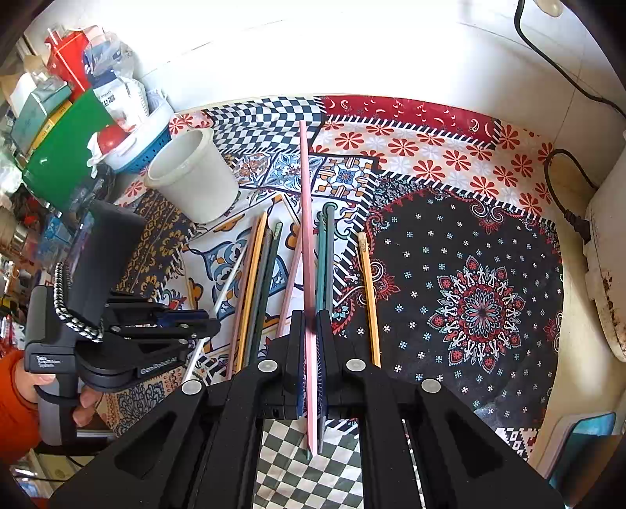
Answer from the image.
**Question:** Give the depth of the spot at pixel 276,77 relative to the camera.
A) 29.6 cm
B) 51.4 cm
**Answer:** A) 29.6 cm

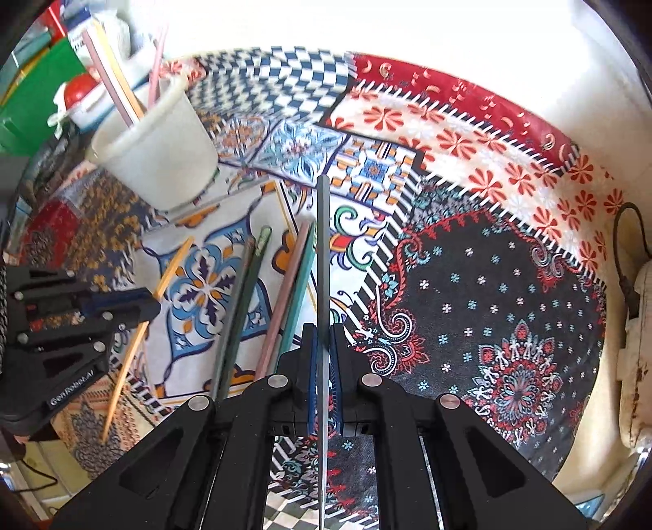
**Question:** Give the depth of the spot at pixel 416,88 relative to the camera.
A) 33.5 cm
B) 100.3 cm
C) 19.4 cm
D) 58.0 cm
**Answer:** C) 19.4 cm

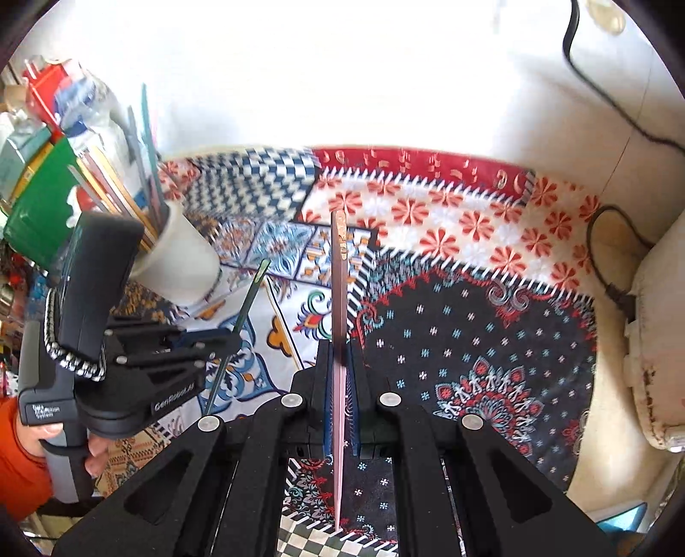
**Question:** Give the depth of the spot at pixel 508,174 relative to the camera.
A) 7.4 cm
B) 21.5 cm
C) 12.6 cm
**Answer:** B) 21.5 cm

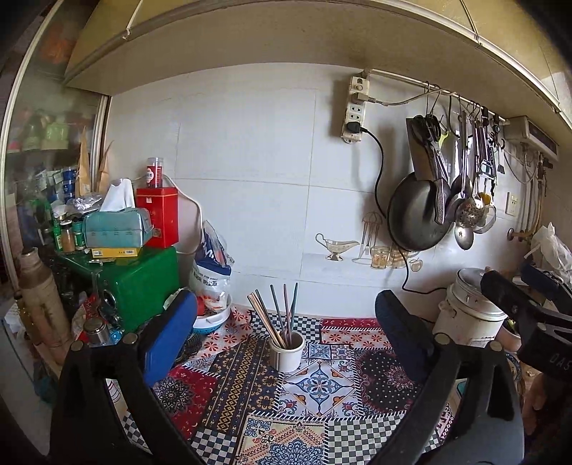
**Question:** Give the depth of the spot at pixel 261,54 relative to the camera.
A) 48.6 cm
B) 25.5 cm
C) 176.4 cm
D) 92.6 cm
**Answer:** A) 48.6 cm

